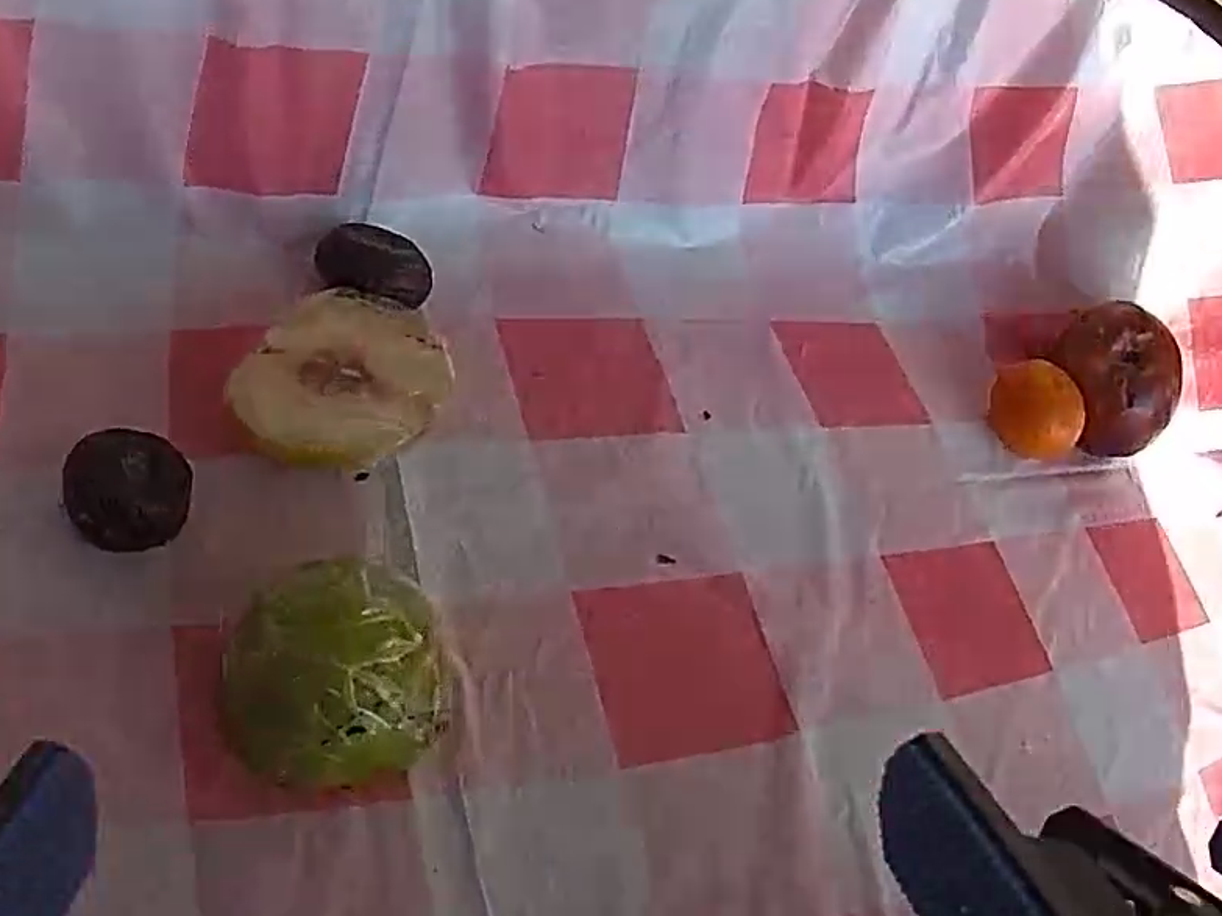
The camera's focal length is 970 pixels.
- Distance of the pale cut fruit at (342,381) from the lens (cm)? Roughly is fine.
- The camera is 27 cm from the pale cut fruit at (342,381).
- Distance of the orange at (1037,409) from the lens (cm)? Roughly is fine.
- The camera is 34 cm from the orange at (1037,409).
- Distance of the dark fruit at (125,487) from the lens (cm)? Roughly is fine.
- The camera is 24 cm from the dark fruit at (125,487).
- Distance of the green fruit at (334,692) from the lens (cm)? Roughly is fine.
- The camera is 22 cm from the green fruit at (334,692).
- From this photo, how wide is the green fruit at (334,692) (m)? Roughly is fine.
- I'd estimate 0.05 m.
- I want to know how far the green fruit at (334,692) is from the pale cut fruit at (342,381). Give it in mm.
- Roughly 96 mm.
